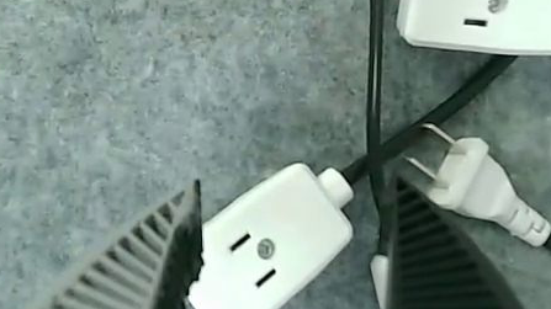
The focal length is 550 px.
1. Working rightmost-first in the camera view, which should be grasped before the other, the white outlet socket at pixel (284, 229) or the two-prong plug?
the two-prong plug
2. In a horizontally flipped copy of this image, which side of the white outlet socket would the two-prong plug be on, left or right?
left
